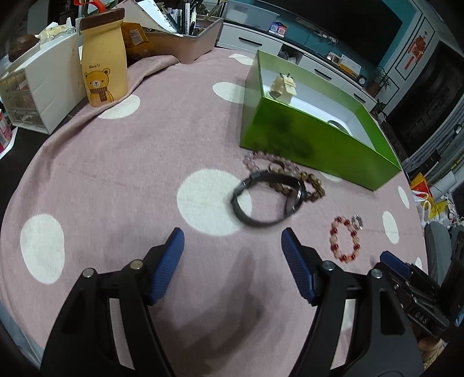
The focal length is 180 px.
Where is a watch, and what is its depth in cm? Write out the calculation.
Position in the image: (295, 198)
Edges: (263, 227), (274, 172)
Apparent size = sqrt((274 - 263)^2 + (227 - 172)^2) = 56 px
Real size ≈ 5.5 cm
Distance = focal length * real size / apparent size = 180 * 5.5 / 56 = 17.7 cm
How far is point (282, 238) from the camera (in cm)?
11.7
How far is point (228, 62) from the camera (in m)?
0.354
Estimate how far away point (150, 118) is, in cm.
19.8
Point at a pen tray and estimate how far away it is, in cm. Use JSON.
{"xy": [187, 49], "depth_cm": 27.7}
